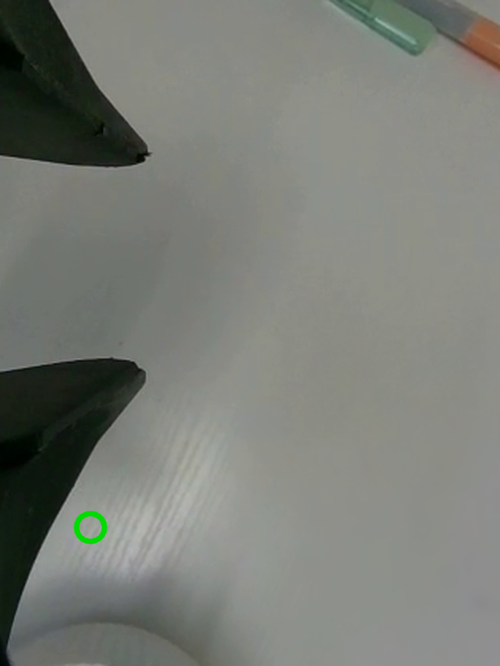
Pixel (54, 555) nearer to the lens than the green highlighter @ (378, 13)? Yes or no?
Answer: yes
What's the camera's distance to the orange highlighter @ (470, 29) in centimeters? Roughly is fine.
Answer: 42
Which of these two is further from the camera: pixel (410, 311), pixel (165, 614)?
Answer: pixel (410, 311)
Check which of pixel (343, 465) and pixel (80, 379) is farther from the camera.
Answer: pixel (343, 465)
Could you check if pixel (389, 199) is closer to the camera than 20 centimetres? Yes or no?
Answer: no
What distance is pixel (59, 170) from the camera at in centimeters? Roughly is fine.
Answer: 37
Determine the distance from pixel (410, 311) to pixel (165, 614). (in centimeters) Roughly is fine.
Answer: 22
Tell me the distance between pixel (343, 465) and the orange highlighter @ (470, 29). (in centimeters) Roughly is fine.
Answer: 31
